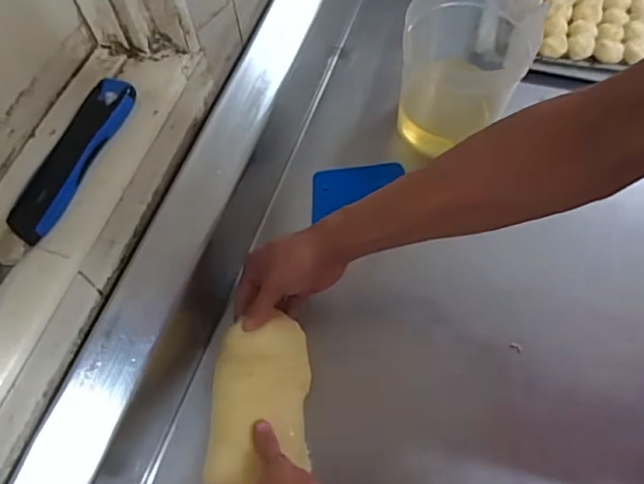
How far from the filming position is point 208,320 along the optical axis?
0.531 meters

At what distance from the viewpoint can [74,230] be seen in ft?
1.239

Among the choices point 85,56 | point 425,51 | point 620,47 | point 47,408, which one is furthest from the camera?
point 620,47

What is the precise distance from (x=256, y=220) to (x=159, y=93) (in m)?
0.231

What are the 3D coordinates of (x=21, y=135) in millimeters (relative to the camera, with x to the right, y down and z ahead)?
(-225, -80, 384)

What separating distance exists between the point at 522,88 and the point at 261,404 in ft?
1.735

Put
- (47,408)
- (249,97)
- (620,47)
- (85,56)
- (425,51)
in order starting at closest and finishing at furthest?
(47,408)
(85,56)
(249,97)
(425,51)
(620,47)

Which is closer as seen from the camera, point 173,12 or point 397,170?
point 173,12

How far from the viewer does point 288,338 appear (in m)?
0.495

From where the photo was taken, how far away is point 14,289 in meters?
0.353

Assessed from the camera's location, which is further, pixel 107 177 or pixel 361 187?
pixel 361 187

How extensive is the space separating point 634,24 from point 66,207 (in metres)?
0.754

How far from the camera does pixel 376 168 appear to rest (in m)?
0.647

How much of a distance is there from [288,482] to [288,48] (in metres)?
0.442

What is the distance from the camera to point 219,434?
1.550 feet

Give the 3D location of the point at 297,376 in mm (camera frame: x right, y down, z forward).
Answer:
(-23, 128, 485)

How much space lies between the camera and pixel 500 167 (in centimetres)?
39.7

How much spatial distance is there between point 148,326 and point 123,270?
0.069 meters

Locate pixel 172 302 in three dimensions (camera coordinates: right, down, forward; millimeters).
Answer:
(-141, 57, 481)

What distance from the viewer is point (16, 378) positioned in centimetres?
33.9

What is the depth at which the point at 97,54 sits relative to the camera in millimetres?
436

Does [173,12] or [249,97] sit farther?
[249,97]

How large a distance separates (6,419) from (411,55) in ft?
1.815
